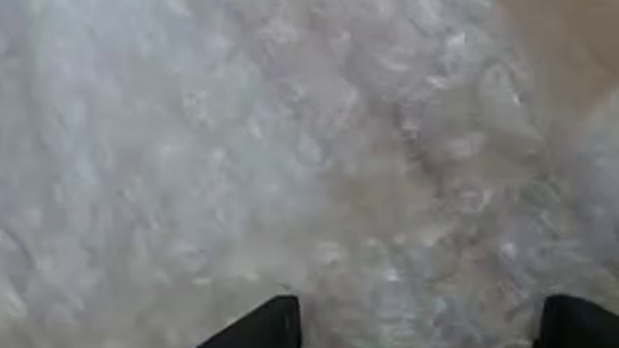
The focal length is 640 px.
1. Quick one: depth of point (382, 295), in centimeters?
Around 10.6 cm.
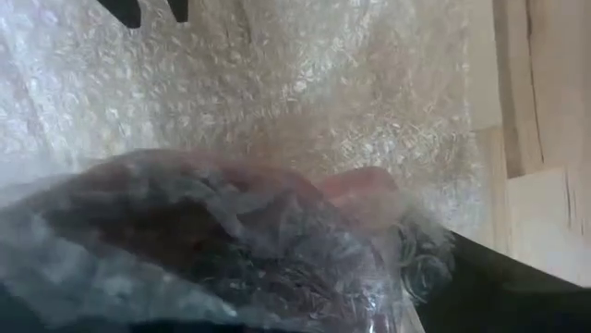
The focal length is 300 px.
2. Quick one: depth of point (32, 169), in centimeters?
Around 14.0 cm.
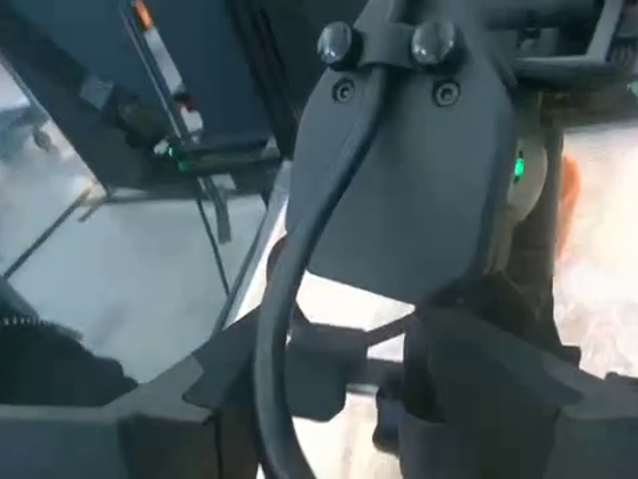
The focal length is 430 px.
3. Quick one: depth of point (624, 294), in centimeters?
Around 34.5 cm.
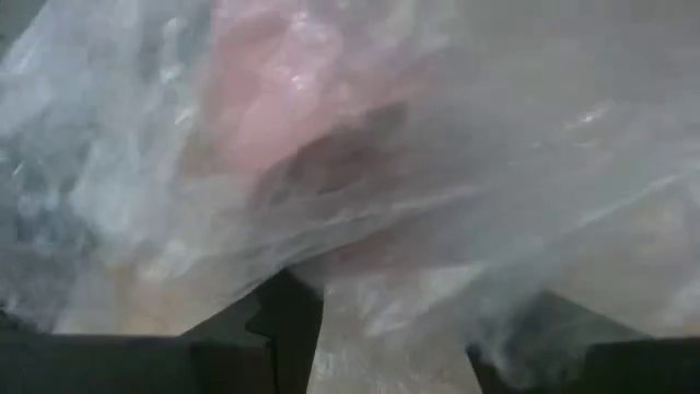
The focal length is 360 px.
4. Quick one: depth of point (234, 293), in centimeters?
Around 11.4 cm.
